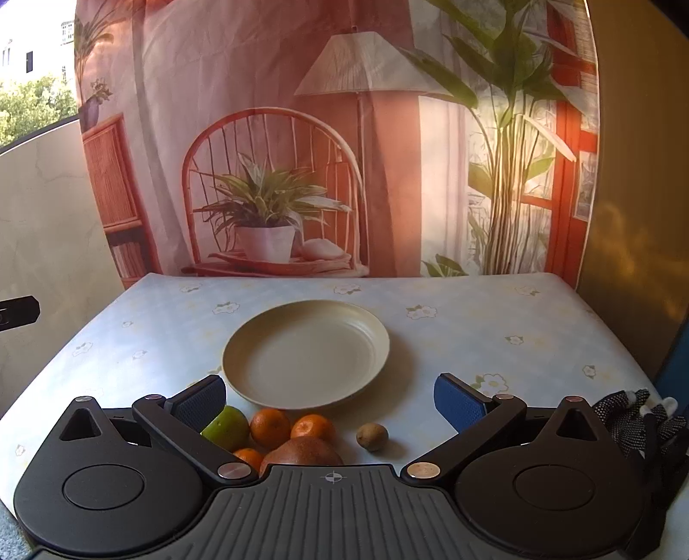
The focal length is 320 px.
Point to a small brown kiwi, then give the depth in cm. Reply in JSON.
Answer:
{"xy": [371, 436], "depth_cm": 25.8}

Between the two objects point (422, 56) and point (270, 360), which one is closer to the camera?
point (270, 360)

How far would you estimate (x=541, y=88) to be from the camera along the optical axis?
0.400 m

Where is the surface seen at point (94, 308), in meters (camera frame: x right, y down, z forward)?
(-0.844, 0.025, 0.932)

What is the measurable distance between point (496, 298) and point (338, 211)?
335 millimetres

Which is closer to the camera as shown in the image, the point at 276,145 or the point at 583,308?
the point at 583,308

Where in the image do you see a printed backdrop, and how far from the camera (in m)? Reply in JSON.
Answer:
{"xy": [302, 129], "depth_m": 0.536}

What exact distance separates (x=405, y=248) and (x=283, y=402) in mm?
433

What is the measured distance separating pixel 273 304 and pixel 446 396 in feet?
1.343

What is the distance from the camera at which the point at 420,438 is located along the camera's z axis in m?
0.270

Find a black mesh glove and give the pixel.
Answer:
[637, 414]

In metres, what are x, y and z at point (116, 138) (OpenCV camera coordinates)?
(-0.519, -0.394, 0.578)

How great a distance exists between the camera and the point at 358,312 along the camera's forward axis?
416 mm

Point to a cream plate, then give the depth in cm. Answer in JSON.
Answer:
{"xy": [306, 358], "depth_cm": 38.1}

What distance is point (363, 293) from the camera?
0.509 meters

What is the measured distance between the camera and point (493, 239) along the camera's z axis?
0.586 meters

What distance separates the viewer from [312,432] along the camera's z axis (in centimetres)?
25.6

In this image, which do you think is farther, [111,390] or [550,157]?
[550,157]

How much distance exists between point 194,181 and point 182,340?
38.1cm

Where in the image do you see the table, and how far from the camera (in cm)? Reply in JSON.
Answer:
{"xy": [495, 328], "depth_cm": 39.3}

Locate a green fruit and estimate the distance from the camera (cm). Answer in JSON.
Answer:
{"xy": [228, 429], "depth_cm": 25.6}

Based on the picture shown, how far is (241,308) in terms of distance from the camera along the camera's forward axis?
50.2cm

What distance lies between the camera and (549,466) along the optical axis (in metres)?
0.050
